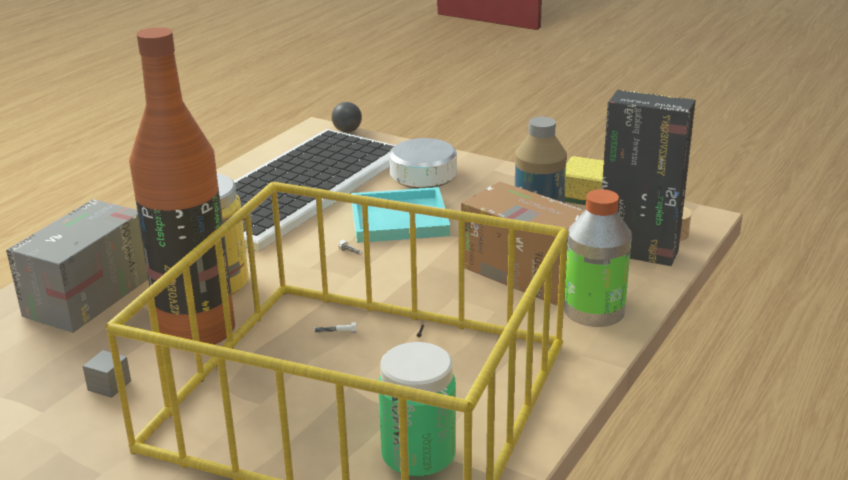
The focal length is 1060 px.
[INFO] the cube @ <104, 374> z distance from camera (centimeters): 94.0
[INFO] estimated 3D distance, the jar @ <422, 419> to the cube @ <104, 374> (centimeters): 30.8
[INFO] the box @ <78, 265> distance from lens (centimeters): 103.1
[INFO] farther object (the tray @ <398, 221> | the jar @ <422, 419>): tray
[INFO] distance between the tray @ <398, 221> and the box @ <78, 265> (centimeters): 37.1
